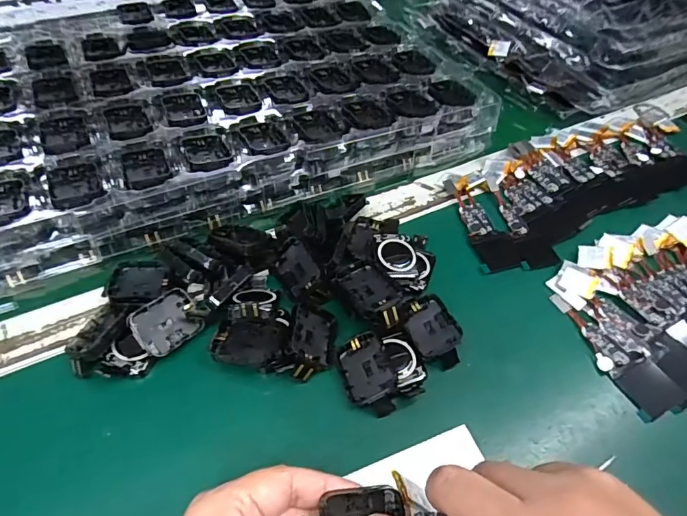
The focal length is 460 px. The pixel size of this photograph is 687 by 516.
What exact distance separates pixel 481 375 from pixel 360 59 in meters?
0.328

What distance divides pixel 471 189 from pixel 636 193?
153mm

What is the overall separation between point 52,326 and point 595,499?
31.5 cm

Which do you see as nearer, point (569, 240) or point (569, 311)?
point (569, 311)

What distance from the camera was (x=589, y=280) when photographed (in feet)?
1.138

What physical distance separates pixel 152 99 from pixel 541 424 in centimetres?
38.8

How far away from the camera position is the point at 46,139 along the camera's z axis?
35.0 centimetres

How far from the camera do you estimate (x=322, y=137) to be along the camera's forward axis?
0.371m

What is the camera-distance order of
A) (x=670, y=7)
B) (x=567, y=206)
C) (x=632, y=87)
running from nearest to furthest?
(x=567, y=206), (x=670, y=7), (x=632, y=87)

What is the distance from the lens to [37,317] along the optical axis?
30.2 cm

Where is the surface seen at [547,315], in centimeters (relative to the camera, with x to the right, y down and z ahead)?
(15.1, 4.2, 33.8)

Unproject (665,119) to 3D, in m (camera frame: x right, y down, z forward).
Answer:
(0.364, -0.157, 0.516)

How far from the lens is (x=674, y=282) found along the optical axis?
35.7 cm

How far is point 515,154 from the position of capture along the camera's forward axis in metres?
0.447

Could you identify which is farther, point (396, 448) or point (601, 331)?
point (601, 331)

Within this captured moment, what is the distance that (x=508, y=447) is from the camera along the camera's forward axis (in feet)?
0.893

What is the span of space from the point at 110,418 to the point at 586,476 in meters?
0.252

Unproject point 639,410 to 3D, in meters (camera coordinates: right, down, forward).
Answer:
(0.189, 0.098, 0.292)

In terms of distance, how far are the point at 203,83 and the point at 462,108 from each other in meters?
0.235

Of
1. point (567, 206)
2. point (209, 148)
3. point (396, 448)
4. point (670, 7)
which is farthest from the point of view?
point (670, 7)

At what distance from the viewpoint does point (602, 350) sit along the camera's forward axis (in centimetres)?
31.4

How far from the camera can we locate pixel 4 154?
337mm

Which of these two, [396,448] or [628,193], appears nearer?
[396,448]
